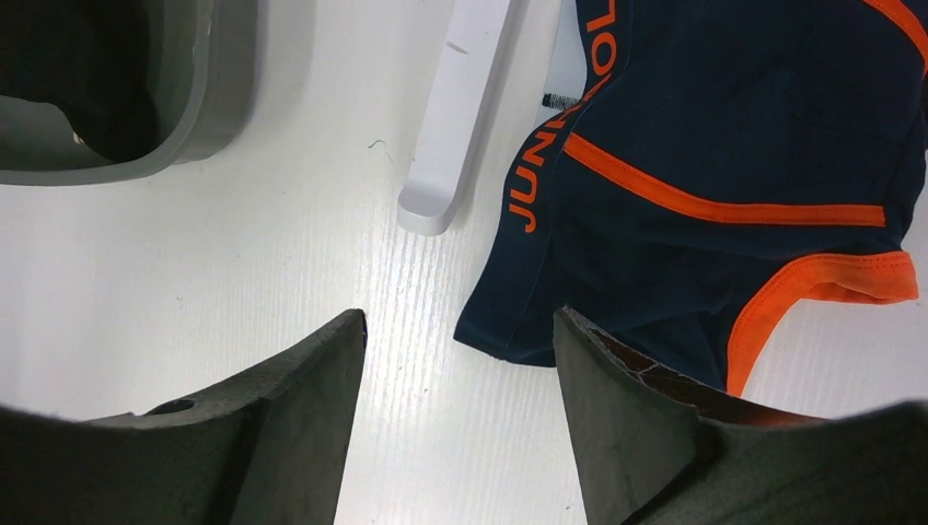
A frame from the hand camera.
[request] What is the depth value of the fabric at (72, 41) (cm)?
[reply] Approximately 25.4 cm.
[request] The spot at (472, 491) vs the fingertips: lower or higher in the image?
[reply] Lower.
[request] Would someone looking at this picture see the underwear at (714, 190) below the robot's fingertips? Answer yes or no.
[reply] No.
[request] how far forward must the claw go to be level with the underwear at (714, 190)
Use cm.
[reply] Approximately 8.2 cm.
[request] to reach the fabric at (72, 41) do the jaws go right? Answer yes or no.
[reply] No.
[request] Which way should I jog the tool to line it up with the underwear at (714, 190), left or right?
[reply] Right.
